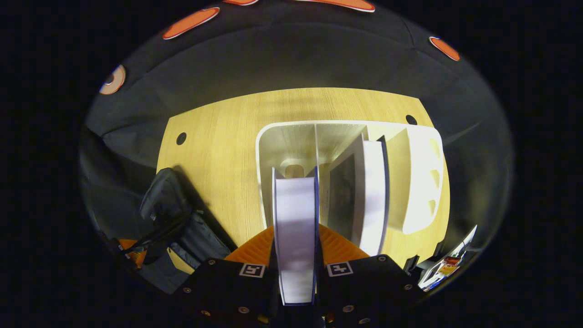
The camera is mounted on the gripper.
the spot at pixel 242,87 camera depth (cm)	37.8
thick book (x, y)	295,228
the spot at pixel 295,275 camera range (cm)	9.7
